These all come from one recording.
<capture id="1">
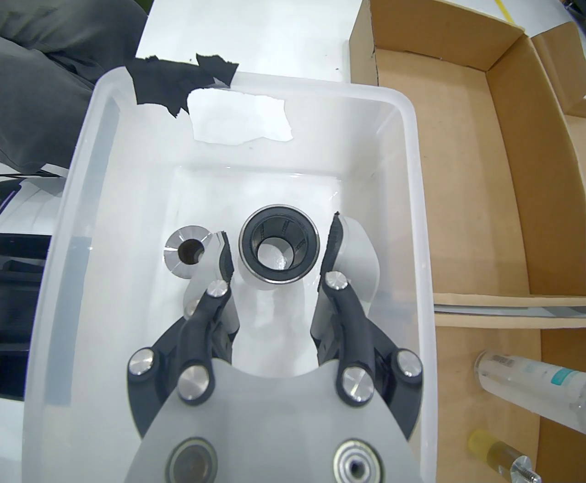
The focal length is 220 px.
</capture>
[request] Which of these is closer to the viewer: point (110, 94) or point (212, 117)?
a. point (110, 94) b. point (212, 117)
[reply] a
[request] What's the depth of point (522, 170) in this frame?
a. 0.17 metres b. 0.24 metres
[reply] b
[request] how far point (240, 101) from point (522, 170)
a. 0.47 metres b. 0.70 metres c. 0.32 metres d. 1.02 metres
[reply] c
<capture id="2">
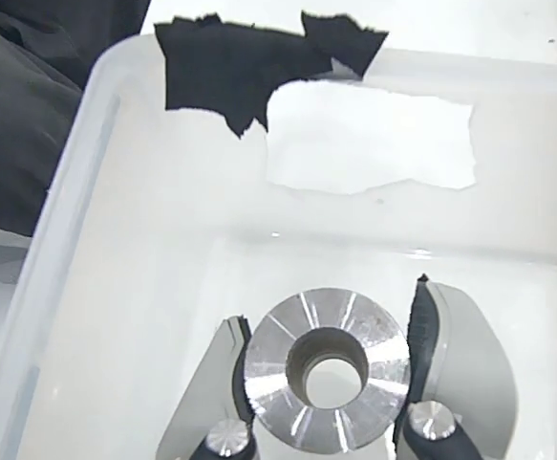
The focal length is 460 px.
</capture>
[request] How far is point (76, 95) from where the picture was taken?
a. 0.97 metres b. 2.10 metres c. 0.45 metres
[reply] c
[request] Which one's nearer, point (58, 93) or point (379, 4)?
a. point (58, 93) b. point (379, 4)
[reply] b
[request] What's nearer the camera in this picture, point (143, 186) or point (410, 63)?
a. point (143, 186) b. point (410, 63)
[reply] b
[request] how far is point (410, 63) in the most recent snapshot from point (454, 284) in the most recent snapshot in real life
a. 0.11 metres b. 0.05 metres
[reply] a
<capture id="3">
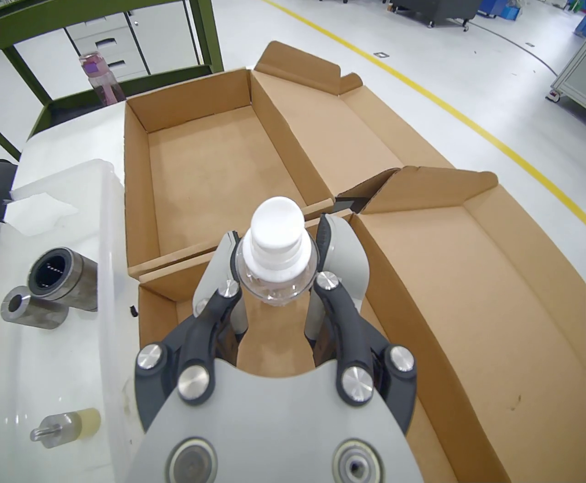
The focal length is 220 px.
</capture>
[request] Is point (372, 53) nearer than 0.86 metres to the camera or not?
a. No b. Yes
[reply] a
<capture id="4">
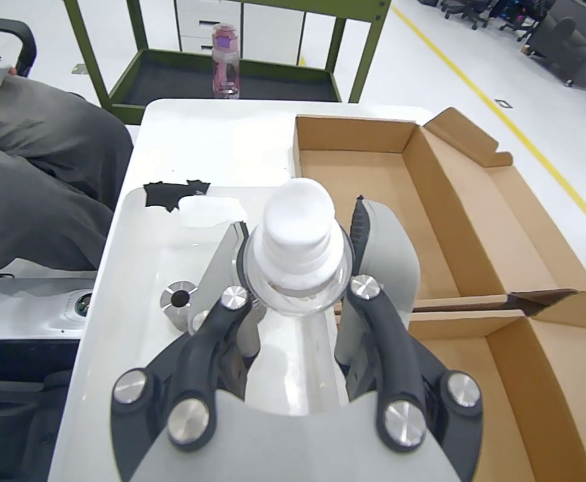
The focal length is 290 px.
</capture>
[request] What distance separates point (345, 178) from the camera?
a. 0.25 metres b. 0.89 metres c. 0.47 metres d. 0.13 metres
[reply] c
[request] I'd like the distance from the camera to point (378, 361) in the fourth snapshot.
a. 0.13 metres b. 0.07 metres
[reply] b
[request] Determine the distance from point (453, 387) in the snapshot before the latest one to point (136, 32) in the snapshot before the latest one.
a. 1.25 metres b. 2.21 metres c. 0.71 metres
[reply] b
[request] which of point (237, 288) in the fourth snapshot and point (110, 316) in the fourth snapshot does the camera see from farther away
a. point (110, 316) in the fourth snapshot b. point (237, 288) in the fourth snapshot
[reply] a
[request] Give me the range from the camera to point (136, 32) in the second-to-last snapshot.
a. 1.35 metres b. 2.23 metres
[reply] a
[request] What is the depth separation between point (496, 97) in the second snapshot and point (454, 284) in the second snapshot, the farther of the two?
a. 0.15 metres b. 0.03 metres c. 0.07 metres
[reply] c
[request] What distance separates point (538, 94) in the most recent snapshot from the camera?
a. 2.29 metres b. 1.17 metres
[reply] a
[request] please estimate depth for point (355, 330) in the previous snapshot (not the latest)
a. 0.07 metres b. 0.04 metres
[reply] a
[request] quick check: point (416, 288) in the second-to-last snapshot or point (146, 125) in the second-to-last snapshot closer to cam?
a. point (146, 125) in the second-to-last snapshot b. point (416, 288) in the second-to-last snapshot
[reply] b
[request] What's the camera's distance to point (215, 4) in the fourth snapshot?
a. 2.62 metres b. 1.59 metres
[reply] b
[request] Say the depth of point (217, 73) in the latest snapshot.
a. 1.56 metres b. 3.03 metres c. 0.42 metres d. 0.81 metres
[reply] d
